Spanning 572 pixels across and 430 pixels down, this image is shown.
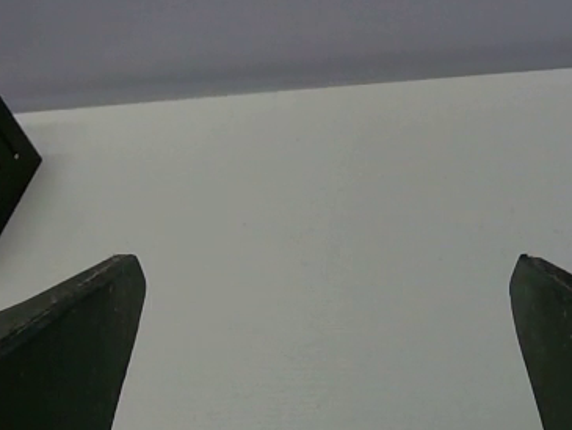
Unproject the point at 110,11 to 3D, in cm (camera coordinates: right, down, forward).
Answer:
(-21.2, -24.6, 74.7)

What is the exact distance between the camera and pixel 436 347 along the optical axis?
50.7 centimetres

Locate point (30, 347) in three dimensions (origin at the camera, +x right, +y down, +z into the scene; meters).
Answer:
(-0.040, 0.021, 0.099)

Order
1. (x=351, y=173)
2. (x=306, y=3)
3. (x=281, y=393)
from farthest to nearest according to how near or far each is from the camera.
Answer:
(x=306, y=3) → (x=351, y=173) → (x=281, y=393)

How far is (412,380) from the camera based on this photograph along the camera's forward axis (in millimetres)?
493

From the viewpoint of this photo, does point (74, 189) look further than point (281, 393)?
Yes

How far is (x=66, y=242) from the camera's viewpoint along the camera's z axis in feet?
2.205

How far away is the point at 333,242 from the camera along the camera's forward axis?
59.8cm

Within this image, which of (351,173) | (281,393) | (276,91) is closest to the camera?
(281,393)

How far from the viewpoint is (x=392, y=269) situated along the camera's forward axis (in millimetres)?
565

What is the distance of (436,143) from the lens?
0.656 metres

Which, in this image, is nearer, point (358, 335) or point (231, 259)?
point (358, 335)

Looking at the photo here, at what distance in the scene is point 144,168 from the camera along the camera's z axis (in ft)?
2.375

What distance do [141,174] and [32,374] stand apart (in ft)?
2.084

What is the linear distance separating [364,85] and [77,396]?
667mm

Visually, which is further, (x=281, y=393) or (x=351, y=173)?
(x=351, y=173)

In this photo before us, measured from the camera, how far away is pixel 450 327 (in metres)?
0.516

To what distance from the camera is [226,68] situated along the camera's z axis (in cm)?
79.6

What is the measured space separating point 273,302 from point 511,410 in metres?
0.221

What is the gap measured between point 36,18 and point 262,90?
293 mm

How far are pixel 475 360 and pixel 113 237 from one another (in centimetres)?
38.4

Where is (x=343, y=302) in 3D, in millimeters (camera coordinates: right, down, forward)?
(52, 77, 554)

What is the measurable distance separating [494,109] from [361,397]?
362 millimetres
